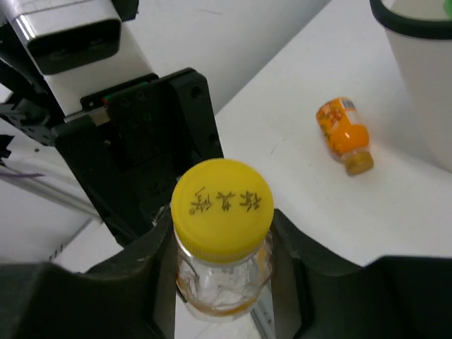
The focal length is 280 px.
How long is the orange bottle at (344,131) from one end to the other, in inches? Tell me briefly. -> 4.7 in end to end.
